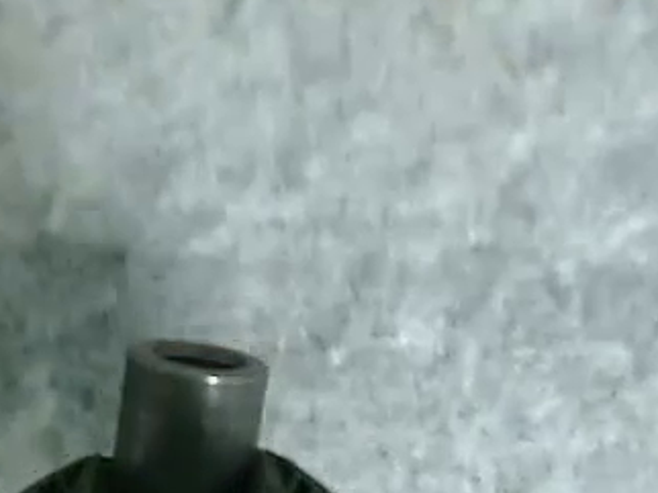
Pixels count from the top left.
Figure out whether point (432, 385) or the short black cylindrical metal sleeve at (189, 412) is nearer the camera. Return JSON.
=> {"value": "short black cylindrical metal sleeve at (189, 412)"}
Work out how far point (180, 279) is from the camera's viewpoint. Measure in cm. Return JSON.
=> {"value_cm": 16.2}
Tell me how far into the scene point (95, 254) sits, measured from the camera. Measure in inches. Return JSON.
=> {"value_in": 6.4}
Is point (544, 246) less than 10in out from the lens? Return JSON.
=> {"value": true}
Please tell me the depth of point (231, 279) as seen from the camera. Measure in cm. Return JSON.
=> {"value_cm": 16.2}
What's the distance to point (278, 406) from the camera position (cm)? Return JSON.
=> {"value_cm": 16.0}
